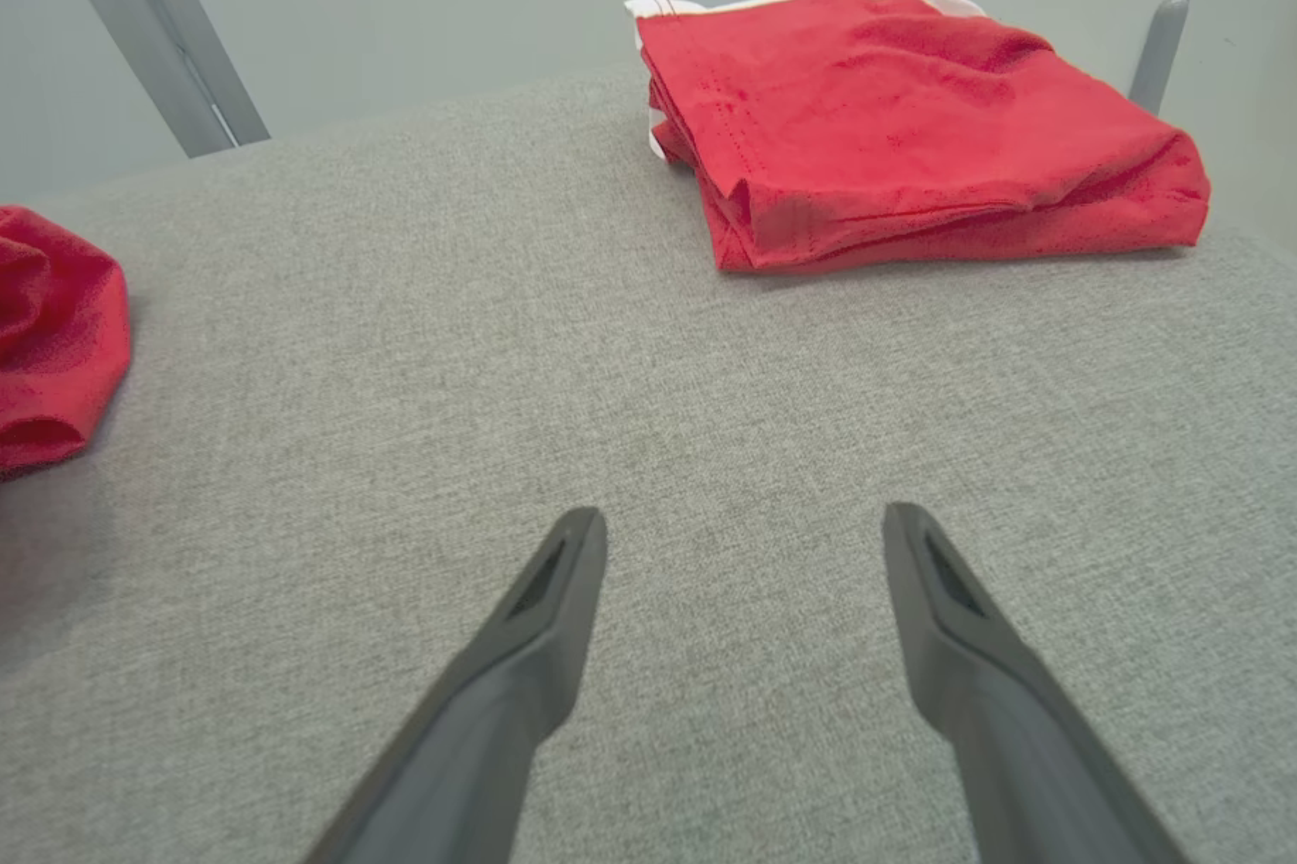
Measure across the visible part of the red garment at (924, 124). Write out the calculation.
Physical size ≈ 17.1 cm
Edges: (659, 142), (1143, 110)
Apparent size = √((1143 − 659)² + (142 − 110)²) = 485 px
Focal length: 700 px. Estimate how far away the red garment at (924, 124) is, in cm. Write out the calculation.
Distance from the camera = focal length × physical size / apparent size = 700 × 17.1 / 485 = 24.7 cm
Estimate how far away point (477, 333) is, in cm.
21.1
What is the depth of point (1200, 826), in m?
0.128
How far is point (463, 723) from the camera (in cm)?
7.2
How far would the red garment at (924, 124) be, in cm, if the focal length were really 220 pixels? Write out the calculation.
Distance from the camera = focal length × physical size / apparent size = 220 × 17.1 / 485 = 7.8 cm
